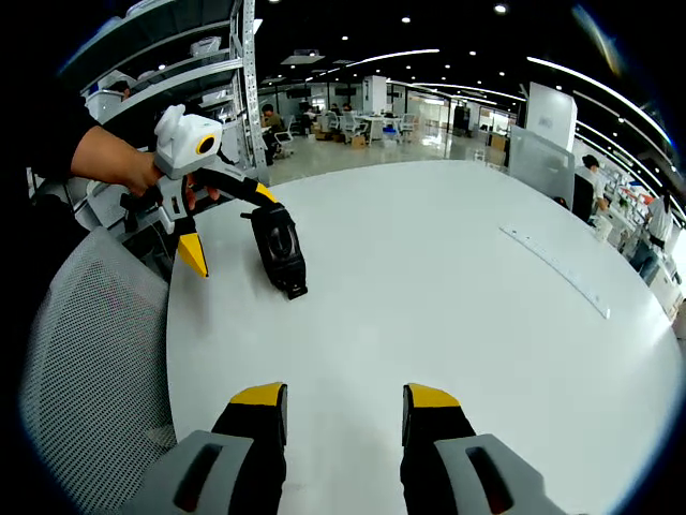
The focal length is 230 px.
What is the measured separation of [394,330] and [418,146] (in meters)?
4.55

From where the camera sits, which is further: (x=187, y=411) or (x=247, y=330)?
(x=247, y=330)

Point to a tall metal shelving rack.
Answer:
[244,75]

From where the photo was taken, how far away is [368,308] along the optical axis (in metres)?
0.24

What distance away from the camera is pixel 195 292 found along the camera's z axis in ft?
0.86

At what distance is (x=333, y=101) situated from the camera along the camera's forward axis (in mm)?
4694

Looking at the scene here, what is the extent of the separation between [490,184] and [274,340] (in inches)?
26.78

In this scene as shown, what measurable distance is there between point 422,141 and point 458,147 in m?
0.78

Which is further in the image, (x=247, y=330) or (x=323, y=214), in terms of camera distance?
(x=323, y=214)

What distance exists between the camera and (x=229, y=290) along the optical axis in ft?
0.85

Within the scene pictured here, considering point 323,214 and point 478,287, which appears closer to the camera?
point 478,287

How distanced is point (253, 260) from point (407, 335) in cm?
22.7

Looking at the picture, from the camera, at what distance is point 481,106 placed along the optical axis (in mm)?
3705

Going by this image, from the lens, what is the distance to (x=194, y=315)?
0.758 ft

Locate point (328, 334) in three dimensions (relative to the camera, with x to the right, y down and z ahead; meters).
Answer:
(-0.017, 0.060, 0.214)

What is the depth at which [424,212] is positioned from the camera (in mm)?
384

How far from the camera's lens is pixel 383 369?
0.605 feet

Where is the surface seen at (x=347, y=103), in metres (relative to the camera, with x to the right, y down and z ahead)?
(0.054, -4.350, 4.686)
